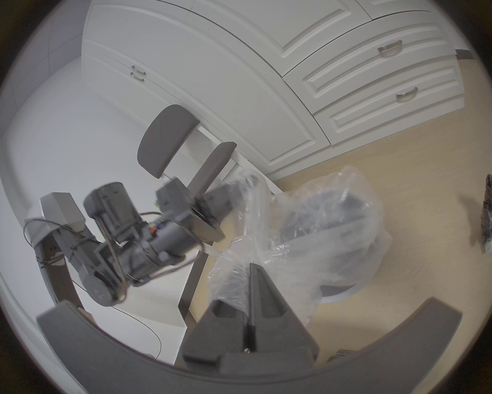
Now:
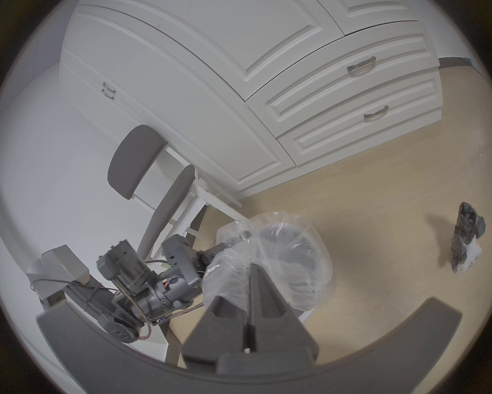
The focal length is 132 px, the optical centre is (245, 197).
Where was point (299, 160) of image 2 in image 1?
[334, 139]
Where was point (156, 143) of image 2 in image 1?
[188, 121]
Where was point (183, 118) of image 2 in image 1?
[217, 95]
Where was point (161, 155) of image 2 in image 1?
[193, 135]
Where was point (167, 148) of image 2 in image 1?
[200, 127]
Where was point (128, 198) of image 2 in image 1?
[158, 176]
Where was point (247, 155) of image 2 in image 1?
[281, 133]
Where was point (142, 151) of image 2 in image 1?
[174, 130]
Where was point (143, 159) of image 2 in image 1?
[175, 138]
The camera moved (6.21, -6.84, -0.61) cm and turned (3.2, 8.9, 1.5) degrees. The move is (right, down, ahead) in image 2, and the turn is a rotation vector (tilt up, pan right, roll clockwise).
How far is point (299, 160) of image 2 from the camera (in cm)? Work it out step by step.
In image 1: (334, 139)
Lens distortion: too large to triangulate
Estimated depth ≈ 57.5 cm
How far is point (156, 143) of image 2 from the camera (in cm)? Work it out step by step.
In image 1: (188, 121)
Lens distortion: too large to triangulate
Estimated depth ≈ 55.0 cm
